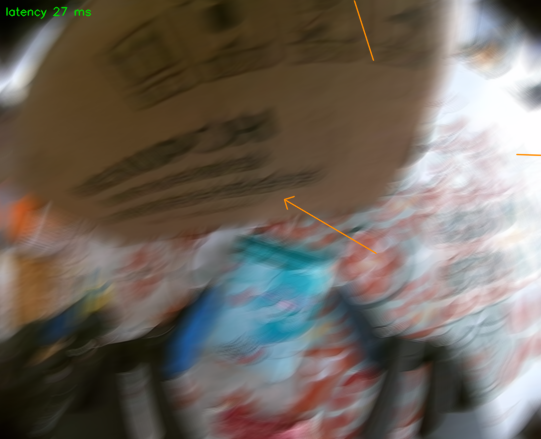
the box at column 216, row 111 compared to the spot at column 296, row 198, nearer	The box at column 216, row 111.
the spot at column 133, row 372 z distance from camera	0.125 m.
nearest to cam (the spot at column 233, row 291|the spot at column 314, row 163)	The spot at column 314, row 163.
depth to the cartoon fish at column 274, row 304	0.099 m.
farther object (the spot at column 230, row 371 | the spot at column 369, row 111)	The spot at column 230, row 371.
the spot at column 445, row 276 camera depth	0.107 m.
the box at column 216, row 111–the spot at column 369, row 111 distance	0.047 m.
